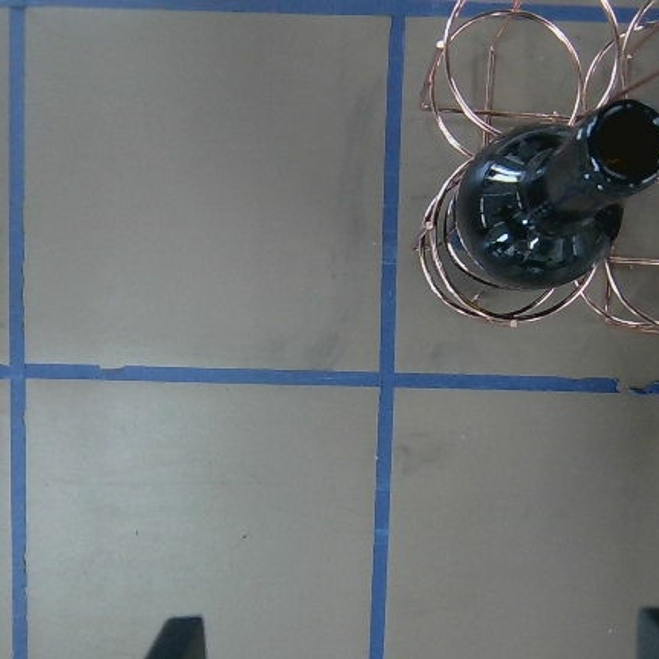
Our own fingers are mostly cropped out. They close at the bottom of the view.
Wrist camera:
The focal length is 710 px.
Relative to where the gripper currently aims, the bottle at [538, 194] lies 5 cm to the right and 11 cm up.
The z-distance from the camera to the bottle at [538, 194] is 27 cm.
